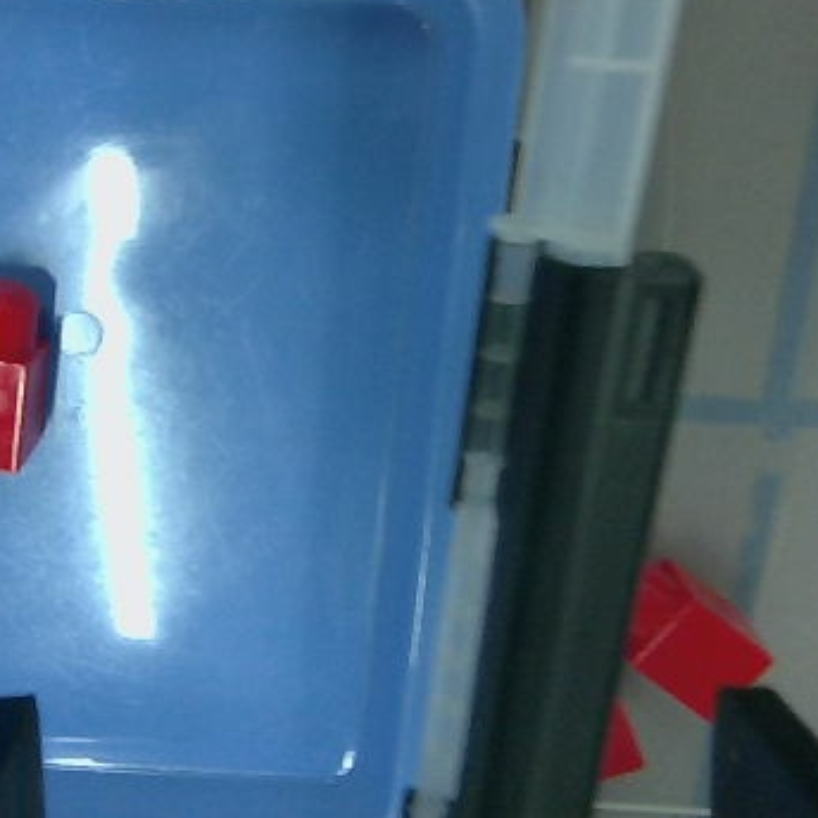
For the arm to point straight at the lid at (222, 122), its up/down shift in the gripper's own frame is 98mm up.
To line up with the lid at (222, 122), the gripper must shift left.
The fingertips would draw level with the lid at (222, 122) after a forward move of 205mm.
